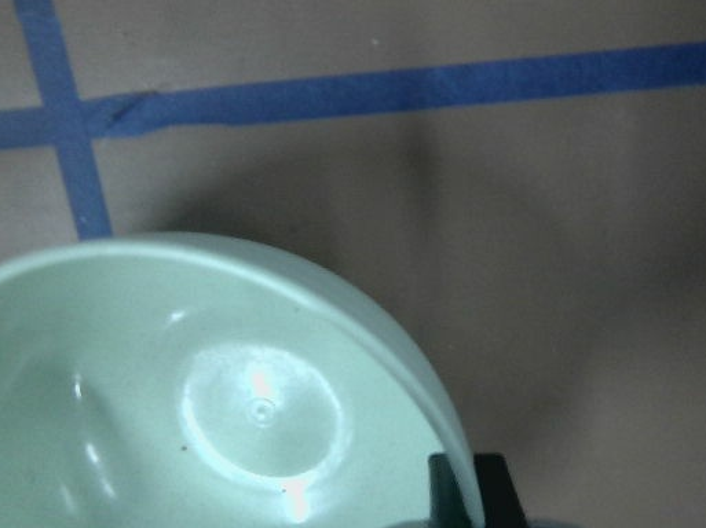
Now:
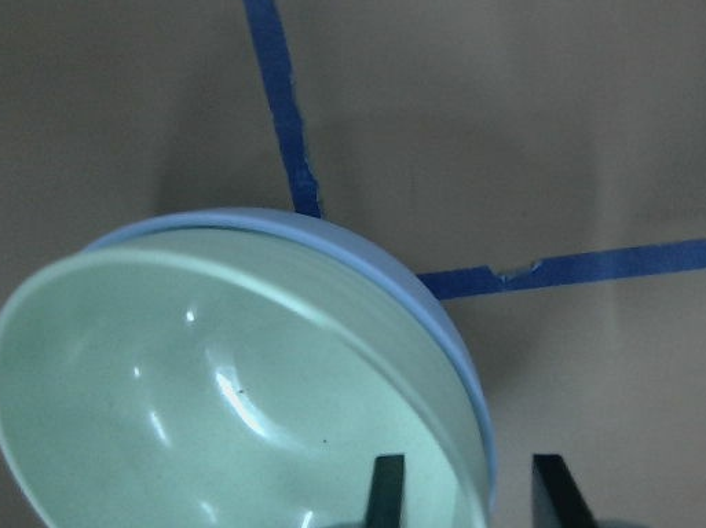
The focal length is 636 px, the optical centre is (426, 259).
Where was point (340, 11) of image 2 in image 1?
out of view
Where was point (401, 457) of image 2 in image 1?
moved
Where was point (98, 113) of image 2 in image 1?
out of view
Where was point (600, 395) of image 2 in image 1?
out of view
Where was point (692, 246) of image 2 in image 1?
out of view
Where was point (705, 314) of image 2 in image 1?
out of view
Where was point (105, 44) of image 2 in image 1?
out of view
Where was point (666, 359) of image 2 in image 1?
out of view
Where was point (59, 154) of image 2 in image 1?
out of view
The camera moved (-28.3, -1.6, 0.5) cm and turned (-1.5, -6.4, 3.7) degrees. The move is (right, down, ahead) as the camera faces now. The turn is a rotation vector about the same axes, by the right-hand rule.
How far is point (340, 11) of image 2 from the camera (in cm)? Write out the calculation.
Match in image 1: out of view, so can't triangulate
Depth by eye ~ 18.3 cm
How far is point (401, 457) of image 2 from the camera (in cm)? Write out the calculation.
Match in image 1: it moved, so can't triangulate
Depth by eye ~ 15.5 cm
